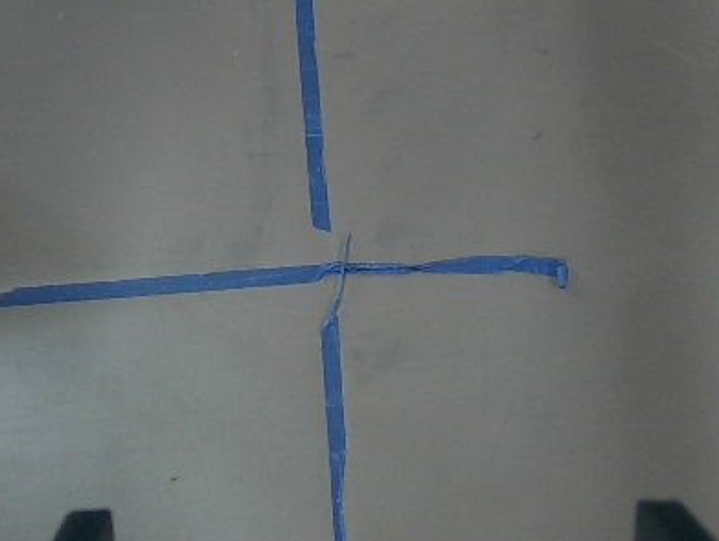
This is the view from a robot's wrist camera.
camera range to point <392, 197> (millimetres):
473
point <94, 43> distance from viewpoint (millimetres):
453
direct distance point <582, 328>–point <392, 197> (millimetres):
129
point <298, 341> camera range (millimetres):
477
lens-to-point <113, 146> distance (millimetres):
459
measured distance point <524, 405> to point <113, 146> (millimetres):
271
depth reading for point <524, 405> (millimetres):
490
depth of point <582, 328> (millimetres):
489
